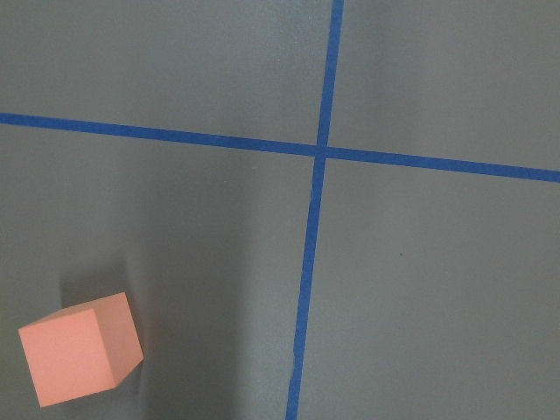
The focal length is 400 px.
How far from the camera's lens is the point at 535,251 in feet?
1.181

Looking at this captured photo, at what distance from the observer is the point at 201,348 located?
363 millimetres

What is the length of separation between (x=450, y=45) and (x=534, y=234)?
7.26 inches

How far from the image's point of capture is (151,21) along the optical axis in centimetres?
36.5

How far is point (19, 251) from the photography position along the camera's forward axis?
14.39 inches

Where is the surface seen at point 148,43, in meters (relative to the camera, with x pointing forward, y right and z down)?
(0.365, -0.119, -0.149)

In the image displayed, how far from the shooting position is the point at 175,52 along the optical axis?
36.4 centimetres

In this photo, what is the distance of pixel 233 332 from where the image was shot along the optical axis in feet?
1.191

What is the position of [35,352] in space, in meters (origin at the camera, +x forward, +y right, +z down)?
(0.297, -0.181, 0.106)

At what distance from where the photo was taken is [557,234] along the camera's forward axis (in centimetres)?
36.0

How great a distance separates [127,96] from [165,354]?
236 millimetres

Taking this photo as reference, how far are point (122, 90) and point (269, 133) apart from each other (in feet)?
0.455

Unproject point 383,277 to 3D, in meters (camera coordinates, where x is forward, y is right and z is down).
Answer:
(0.361, 0.093, 0.062)

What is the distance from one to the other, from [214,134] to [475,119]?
0.768ft

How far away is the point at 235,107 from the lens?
1.192 feet

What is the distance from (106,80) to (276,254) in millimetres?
220

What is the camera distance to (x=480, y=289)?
0.360 m

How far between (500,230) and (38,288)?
1.376 feet
